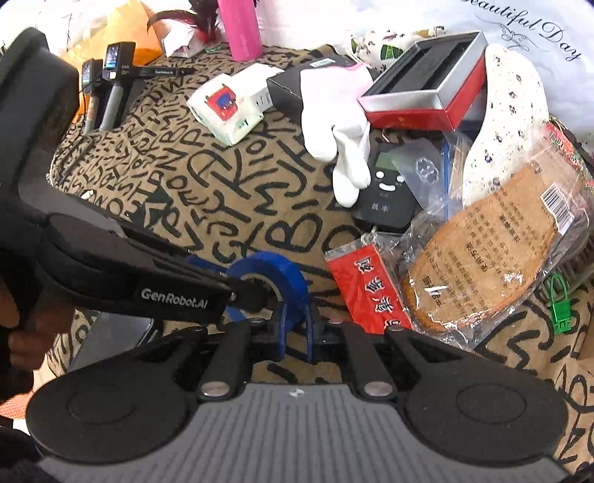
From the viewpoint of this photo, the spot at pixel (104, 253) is 3.0 inches away.
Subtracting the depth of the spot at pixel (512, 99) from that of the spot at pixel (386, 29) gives 4.5 inches.
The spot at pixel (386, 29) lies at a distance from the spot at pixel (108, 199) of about 17.6 inches.
